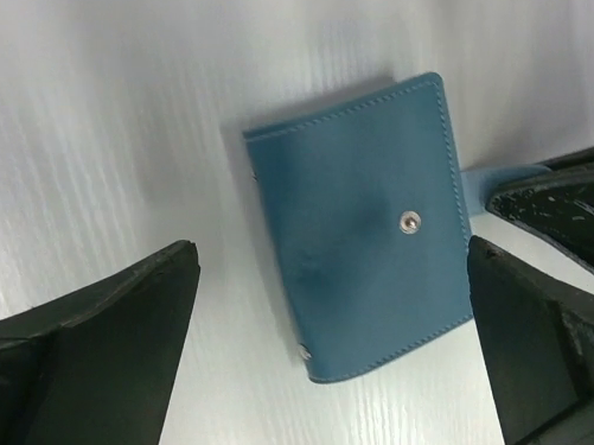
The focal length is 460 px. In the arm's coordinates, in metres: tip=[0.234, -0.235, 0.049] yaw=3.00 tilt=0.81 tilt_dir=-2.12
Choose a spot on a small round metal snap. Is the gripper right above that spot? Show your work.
Small round metal snap: pixel (410, 221)
Spot straight below the gripper: (311, 238)
Offset right in the image ≈ 0.041 m
Offset up in the image ≈ 0.003 m
Image right, in the arm's axes = (cos(yaw), sin(yaw)) = (cos(3.00), sin(3.00)) = (-0.990, 0.141)
Image up, in the arm's axes = (-sin(yaw), cos(yaw)) = (-0.141, -0.990)
Move = offset right × image right + offset up × image up = 0.041 × (-0.990, 0.141) + 0.003 × (-0.141, -0.990) = (-0.041, 0.003) m
New position = tip + move = (0.234, -0.235) + (-0.041, 0.003) = (0.193, -0.232) m
Length of the move = √((-0.041)² + 0.003²) = 0.041 m
Lined up (within 0.02 m)? 0.041 ≥ 0.02, so no
